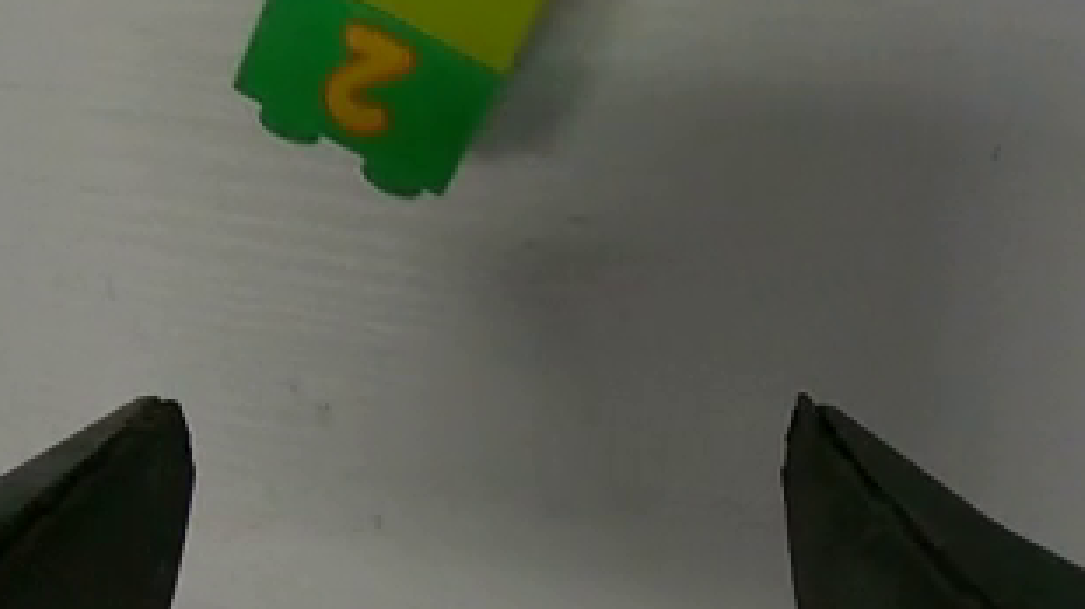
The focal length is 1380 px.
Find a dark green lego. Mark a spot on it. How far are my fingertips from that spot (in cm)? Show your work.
Where the fingertips would meet: at (485, 436), depth ≈ 14.9 cm
Dark green lego: at (344, 71), depth ≈ 17.8 cm
Forward = object depth - fingertip depth = 17.8 - 14.9 = 2.9 cm
Right of the fingertips ≈ -1.9 cm
Down from the fingertips ≈ -4.4 cm
Total distance = √(forward² + right² + down²) = √(2.9² + (-1.9)² + (-4.4)²) = 5.6 cm
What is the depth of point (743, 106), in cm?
20.3
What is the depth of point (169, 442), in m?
0.147
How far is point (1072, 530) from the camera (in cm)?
22.2
